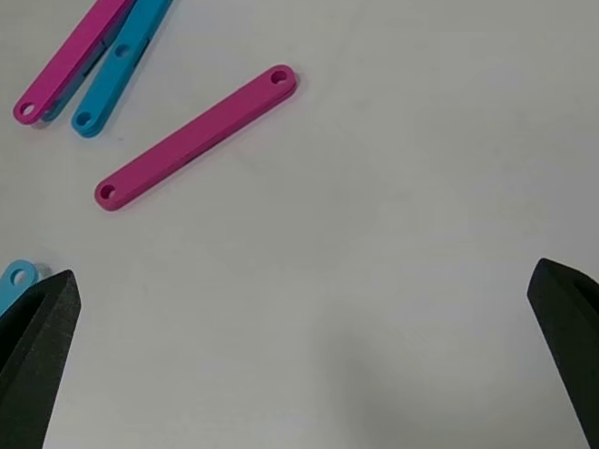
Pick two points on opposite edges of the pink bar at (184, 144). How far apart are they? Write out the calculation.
Real span ≈ 12.8 cm
Opposite edges: (98, 201), (294, 73)
Apparent span = √((294 − 98)² + (201 − 73)²) = 234 px
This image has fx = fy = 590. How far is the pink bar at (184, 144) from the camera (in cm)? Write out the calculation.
Depth = focal length × real span / apparent span = 590 × 12.8 / 234 = 32.3 cm
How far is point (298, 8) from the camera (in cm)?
34.2
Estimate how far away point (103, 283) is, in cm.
31.3
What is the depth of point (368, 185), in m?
0.294
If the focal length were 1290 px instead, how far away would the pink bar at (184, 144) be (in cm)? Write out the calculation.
Depth = focal length × real span / apparent span = 1290 × 12.8 / 234 = 70.6 cm
